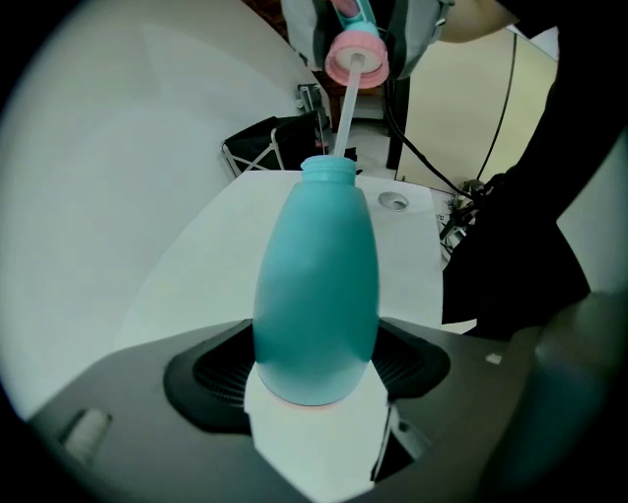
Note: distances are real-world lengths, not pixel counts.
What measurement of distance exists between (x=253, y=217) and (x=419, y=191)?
1.281 ft

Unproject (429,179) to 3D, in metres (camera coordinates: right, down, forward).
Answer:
(1.153, -0.712, 1.172)

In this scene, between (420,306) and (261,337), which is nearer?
(261,337)

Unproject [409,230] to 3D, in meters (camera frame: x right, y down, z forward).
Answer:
(0.172, -0.038, 0.238)

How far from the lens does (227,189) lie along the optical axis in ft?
1.371

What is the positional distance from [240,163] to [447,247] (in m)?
1.634

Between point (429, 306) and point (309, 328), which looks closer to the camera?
point (309, 328)

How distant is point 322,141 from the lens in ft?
4.454

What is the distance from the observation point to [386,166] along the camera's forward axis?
165.0cm

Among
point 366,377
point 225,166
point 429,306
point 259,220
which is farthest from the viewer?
point 225,166

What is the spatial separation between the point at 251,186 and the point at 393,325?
0.459m

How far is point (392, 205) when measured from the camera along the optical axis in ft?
0.899

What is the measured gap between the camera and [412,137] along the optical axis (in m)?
0.981

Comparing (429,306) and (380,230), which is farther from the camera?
(380,230)

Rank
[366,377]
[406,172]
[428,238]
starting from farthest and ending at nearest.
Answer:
[406,172] > [428,238] > [366,377]

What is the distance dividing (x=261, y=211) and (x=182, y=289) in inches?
9.19

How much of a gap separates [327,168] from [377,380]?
0.676 ft

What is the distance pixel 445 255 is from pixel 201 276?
124.5 centimetres

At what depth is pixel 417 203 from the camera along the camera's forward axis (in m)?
0.272

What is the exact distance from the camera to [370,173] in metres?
1.654

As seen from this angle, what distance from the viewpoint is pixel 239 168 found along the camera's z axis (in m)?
1.013

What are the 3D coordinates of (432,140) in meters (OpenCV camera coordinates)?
(1.054, -0.985, 0.914)

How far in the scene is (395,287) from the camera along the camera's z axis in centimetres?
18.8
